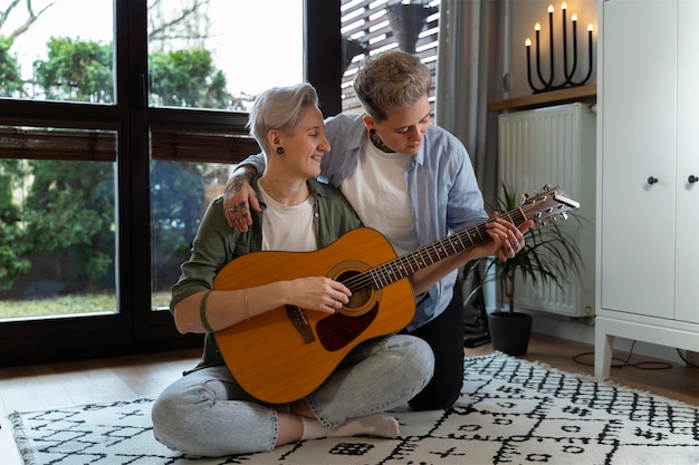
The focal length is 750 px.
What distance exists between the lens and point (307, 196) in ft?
6.22

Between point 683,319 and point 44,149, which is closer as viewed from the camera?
point 683,319

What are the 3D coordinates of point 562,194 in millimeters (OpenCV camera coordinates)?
(519, -93, 1833)

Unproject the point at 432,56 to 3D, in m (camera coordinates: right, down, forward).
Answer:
(0.41, -0.87, 3.70)

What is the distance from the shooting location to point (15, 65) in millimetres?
2934

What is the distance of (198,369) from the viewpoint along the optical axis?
1828 millimetres

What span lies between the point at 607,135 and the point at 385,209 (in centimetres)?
104

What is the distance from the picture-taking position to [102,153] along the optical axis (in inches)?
121

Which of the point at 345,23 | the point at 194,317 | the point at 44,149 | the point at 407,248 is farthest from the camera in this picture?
the point at 345,23

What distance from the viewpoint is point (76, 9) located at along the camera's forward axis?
303 cm

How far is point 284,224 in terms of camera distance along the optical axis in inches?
72.6

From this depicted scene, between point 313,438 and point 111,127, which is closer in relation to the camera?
point 313,438

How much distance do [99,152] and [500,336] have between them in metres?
1.79

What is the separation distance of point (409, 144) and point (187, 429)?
850 millimetres

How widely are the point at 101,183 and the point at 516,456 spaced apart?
2.10m

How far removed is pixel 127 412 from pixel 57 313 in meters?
1.04

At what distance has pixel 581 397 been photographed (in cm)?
230

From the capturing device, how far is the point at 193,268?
173 cm

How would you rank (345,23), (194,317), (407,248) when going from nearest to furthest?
1. (194,317)
2. (407,248)
3. (345,23)

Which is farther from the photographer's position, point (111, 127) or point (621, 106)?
point (111, 127)

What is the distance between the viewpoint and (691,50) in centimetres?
234

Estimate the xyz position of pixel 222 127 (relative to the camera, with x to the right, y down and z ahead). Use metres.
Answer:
(-0.56, -0.46, 3.30)

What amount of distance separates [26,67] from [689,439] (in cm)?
264
